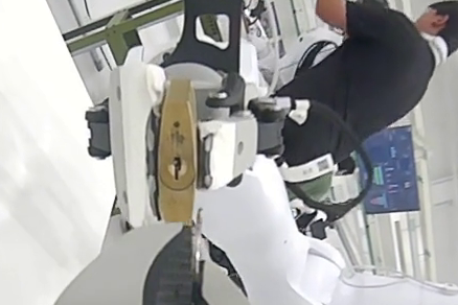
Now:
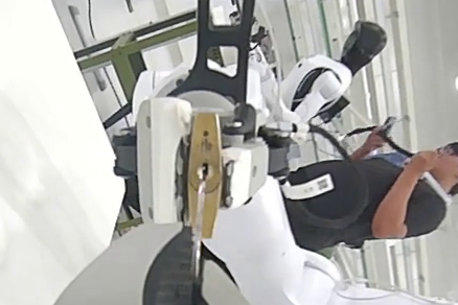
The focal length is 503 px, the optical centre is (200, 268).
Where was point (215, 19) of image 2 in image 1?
out of view
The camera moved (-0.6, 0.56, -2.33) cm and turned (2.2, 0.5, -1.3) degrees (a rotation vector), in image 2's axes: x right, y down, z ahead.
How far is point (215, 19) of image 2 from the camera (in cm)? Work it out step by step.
Match in image 1: out of view, so can't triangulate
Estimated depth: about 29.0 cm
